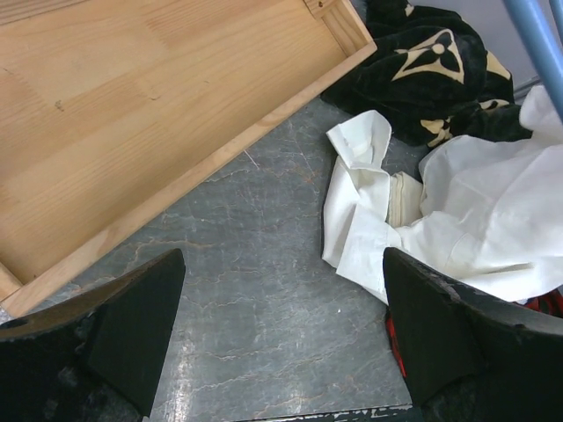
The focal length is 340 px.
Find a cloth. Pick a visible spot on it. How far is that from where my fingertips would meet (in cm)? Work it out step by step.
Where the fingertips would meet: pixel (281, 254), depth: about 14.9 cm
Cloth: pixel (431, 78), depth: about 56.3 cm
Ahead = object depth - fingertip depth = 56.3 - 14.9 = 41.4 cm
Right of the fingertips: about 24.2 cm
Down from the fingertips: about -23.7 cm
Straight-line distance = sqrt(ahead^2 + right^2 + down^2) = sqrt(41.4^2 + 24.2^2 + (-23.7)^2) = 53.5 cm
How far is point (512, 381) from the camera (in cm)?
6.4
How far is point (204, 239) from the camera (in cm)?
38.3
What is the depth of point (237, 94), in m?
0.438
